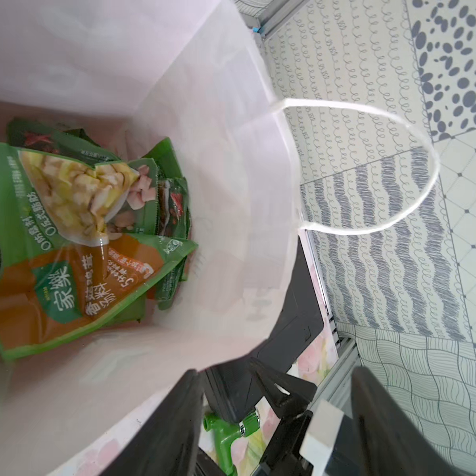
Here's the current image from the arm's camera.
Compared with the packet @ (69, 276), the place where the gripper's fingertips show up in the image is lower.
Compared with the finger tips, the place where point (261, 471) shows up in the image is lower.
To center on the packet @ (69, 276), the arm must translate left.
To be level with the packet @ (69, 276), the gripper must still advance 8.4cm.
